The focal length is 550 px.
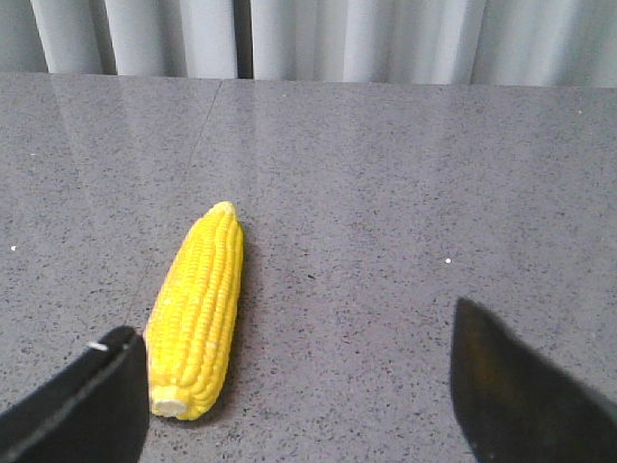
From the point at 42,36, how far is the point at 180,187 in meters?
0.342

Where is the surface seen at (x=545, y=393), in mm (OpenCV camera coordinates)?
(35, 24, 84)

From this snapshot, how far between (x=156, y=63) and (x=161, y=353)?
1.718 ft

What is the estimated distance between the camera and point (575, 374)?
1.144ft

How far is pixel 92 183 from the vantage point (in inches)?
19.73

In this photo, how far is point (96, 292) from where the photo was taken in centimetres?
39.2

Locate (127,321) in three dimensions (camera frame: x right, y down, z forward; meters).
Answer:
(-0.121, 0.061, 0.372)

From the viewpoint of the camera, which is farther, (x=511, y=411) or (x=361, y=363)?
(x=361, y=363)

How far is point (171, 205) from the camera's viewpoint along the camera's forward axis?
479 mm

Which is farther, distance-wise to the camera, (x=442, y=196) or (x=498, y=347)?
(x=442, y=196)

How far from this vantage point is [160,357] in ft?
0.962

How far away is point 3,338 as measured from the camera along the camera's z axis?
35.8 cm

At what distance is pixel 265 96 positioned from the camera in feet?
2.163

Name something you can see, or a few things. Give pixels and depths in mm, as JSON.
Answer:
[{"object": "corn", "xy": [200, 308], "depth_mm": 321}]

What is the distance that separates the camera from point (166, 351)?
0.969 ft

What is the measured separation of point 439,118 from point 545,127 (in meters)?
0.111

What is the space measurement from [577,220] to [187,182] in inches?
13.39

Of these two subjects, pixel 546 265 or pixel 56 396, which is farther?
pixel 546 265
